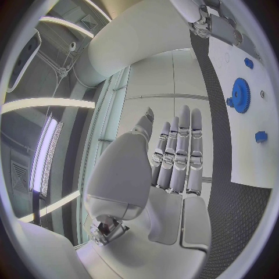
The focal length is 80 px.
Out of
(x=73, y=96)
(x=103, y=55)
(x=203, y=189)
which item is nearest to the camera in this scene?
(x=203, y=189)

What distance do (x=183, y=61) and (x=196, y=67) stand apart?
0.245 metres

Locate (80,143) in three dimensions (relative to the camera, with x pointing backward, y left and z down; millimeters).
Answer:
(-1435, 1344, 59)

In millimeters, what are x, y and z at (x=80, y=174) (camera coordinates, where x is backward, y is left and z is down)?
(-1309, 1266, 575)

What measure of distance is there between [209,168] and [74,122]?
2.569m

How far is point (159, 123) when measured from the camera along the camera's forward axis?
41.08 inches

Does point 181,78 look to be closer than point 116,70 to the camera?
Yes

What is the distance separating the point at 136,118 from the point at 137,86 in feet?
1.729

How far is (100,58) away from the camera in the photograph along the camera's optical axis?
39.52 inches

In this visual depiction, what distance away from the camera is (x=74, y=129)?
1.435 metres

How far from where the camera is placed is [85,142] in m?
1.343

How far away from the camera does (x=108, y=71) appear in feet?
4.106

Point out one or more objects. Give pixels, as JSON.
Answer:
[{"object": "blue gear", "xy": [240, 95]}]

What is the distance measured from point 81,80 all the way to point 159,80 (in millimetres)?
1658

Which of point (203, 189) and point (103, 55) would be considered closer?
point (203, 189)

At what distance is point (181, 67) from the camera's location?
1.039m

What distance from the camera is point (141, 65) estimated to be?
4.559 feet

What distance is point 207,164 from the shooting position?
75.4 cm
